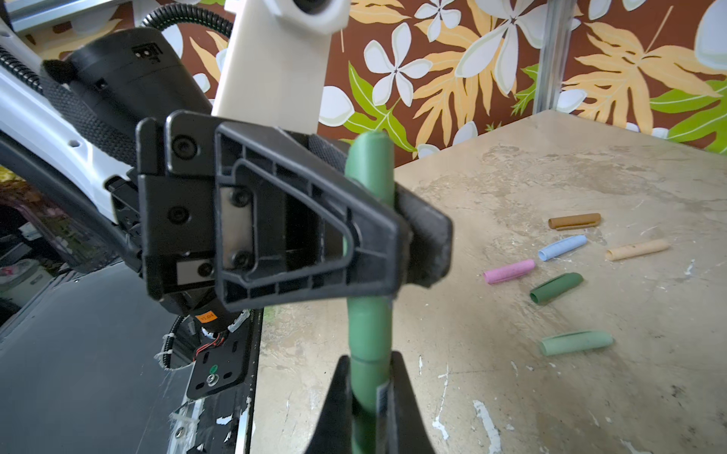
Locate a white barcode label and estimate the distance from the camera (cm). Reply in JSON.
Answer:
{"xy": [381, 394], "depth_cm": 7.2}

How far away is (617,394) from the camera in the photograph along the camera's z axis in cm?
21.1

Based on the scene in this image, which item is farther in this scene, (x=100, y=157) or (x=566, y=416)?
(x=566, y=416)

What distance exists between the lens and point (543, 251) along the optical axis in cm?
31.8

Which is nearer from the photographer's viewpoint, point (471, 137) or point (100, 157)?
point (100, 157)

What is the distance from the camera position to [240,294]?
0.315 feet

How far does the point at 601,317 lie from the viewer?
256 millimetres

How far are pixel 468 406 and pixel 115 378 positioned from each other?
1.523 feet

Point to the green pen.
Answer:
(370, 326)

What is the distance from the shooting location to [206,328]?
348 mm

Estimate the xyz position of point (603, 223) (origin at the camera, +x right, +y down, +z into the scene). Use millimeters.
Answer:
(317, -3, 336)

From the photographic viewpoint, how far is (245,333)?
34.9cm

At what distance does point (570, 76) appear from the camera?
0.586 m

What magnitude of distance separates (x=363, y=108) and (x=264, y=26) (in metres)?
0.494

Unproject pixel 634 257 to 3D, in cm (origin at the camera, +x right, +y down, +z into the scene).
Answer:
(31.1, 3.4, 29.2)

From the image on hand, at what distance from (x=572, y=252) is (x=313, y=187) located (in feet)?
1.221

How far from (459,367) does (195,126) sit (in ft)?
0.932

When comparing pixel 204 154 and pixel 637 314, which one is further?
pixel 637 314

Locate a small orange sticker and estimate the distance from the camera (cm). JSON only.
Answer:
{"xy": [207, 314], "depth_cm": 33.1}

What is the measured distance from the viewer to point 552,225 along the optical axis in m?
0.347
